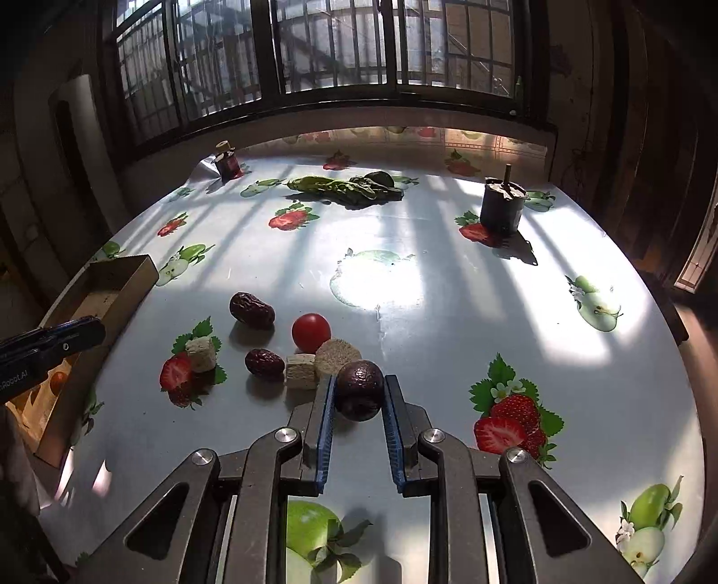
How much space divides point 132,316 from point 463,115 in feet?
4.19

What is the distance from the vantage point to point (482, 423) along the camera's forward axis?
161mm

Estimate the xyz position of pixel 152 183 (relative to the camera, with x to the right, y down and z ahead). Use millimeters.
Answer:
(-1367, -855, 1348)

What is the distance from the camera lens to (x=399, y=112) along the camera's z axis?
949 millimetres

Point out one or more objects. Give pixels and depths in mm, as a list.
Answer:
- small date (264, 362): 189 mm
- fruit-print cloth (449, 288): 253 mm
- dark cup (501, 205): 293 mm
- cherry tomato (311, 332): 200 mm
- dark round fruit (359, 390): 104 mm
- small jar (227, 162): 560 mm

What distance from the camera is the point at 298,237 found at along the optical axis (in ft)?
1.09

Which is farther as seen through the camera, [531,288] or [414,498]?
[531,288]

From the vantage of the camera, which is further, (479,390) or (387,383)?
(479,390)

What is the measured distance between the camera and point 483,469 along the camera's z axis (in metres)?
0.06

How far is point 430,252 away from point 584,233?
24.9 centimetres

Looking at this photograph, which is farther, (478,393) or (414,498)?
(478,393)

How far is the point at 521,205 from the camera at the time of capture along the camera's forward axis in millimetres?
288

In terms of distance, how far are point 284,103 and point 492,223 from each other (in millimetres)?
1328

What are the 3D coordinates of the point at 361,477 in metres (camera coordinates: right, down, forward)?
(0.004, 0.101, 0.146)

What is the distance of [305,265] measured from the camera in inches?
11.49

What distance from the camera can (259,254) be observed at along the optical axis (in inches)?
12.40

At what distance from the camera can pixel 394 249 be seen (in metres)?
0.30

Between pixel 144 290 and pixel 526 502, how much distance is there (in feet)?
1.31
